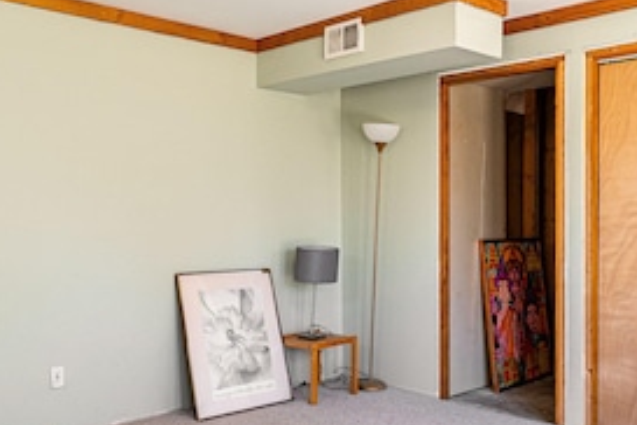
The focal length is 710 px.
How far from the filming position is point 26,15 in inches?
147

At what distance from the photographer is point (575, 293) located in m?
3.97

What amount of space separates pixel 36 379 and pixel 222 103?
1991 mm

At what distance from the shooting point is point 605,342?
3.89m

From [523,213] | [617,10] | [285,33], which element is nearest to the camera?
[617,10]

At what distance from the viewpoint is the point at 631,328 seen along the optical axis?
3.80 metres

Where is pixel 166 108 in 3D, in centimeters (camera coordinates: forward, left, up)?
(430, 91, 61)

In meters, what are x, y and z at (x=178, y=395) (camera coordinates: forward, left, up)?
(4.34, 0.86, -1.13)

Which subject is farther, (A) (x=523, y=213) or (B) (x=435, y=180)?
(A) (x=523, y=213)

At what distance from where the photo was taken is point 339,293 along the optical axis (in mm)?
5241

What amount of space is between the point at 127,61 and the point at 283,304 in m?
1.90

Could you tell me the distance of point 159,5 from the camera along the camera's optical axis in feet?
13.2

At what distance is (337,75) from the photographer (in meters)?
4.33

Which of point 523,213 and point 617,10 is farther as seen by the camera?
point 523,213

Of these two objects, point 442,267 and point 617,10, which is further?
point 442,267

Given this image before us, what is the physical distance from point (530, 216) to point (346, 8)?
97.8 inches

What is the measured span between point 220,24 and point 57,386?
7.54ft

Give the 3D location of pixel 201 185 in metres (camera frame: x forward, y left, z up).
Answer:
(4.47, 0.73, 0.16)

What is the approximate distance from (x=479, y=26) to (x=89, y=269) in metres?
2.47

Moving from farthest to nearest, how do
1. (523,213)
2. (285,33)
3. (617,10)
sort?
1. (523,213)
2. (285,33)
3. (617,10)

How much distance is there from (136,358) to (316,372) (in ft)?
3.71

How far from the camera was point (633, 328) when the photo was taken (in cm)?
379

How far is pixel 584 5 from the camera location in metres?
3.92
